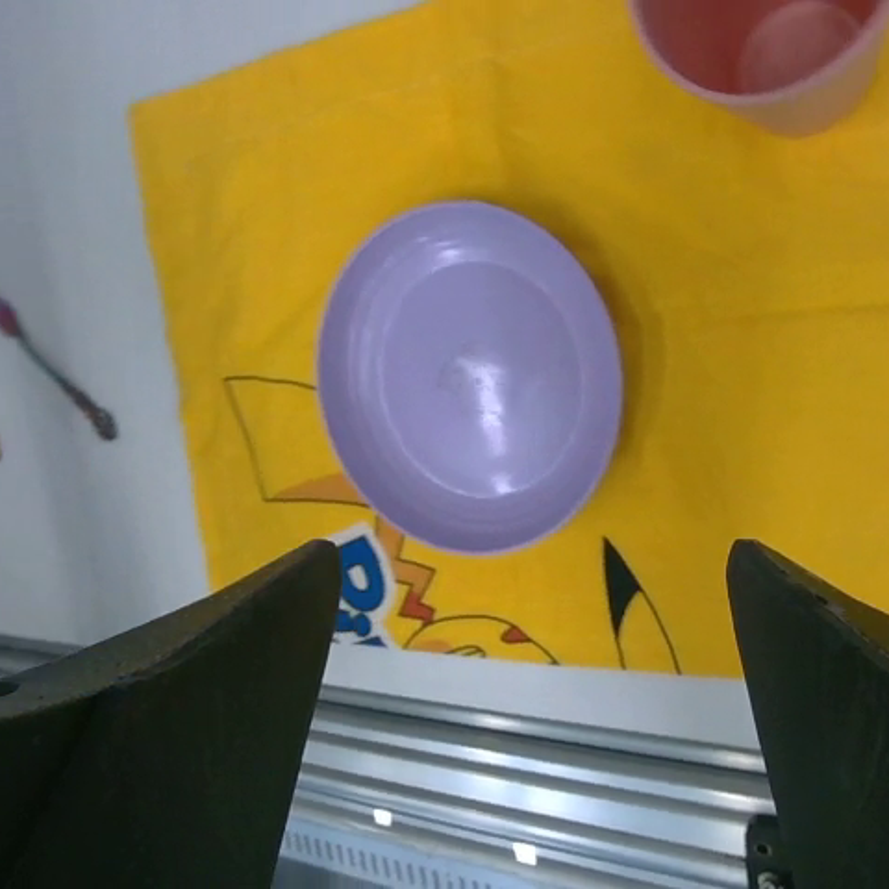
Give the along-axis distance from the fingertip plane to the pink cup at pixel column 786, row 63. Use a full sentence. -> For the fingertips to be even with the pink cup at pixel column 786, row 63, the arm must advance 10.6 in.
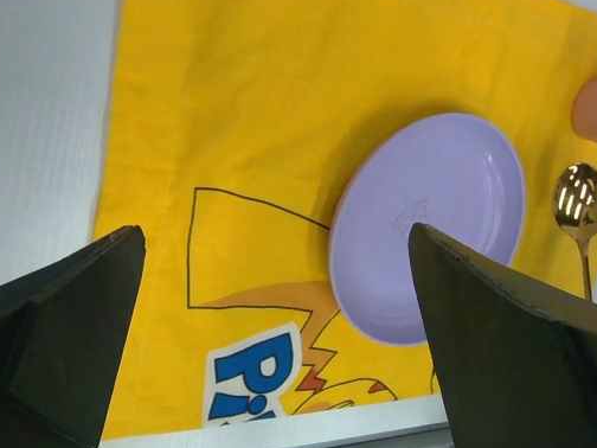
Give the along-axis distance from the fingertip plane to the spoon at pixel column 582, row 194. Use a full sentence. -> For the fingertips to be even with the spoon at pixel column 582, row 194, the arm must advance 6.1 in.
